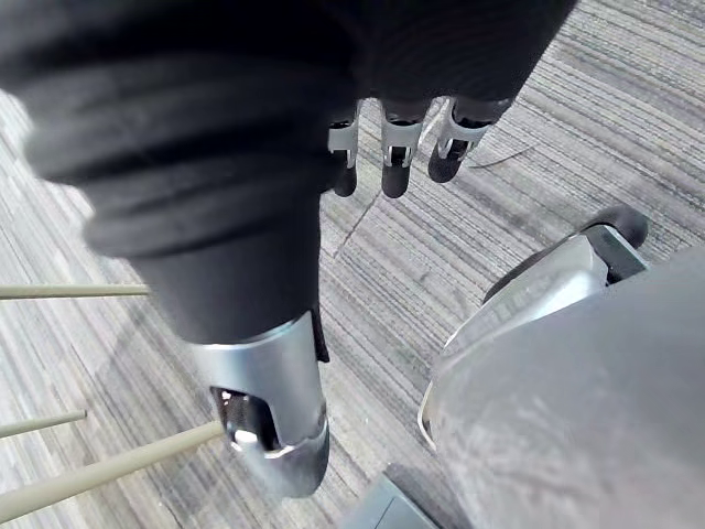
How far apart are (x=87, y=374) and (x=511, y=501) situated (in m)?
1.028

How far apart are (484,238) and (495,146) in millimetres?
123

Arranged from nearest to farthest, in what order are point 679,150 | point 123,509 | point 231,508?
point 679,150 < point 231,508 < point 123,509

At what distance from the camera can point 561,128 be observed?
0.414m

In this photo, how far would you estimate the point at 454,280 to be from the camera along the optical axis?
1.509 feet

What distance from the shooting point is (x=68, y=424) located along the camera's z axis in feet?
2.892

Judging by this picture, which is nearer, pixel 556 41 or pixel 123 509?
pixel 556 41

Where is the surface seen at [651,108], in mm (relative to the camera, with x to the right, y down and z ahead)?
(350, -190, 374)

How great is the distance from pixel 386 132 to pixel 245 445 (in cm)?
12.8

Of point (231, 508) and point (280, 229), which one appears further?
point (231, 508)

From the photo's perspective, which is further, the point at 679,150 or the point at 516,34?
the point at 679,150

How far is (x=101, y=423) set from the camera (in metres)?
0.814

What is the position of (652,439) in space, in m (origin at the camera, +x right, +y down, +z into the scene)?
(0.084, 0.044, 0.089)

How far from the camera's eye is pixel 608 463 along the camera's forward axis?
0.304 ft

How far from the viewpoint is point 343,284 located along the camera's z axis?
0.535 m

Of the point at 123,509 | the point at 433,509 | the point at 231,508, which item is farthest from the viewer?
the point at 123,509

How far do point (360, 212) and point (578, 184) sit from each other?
0.284m

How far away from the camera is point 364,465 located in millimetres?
512

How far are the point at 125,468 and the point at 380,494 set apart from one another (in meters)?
0.323

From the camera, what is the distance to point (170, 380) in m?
0.704

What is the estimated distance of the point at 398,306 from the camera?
493 mm

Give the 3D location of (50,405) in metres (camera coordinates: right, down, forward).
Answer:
(-0.816, 0.360, 0.928)

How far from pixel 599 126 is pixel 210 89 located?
500 mm
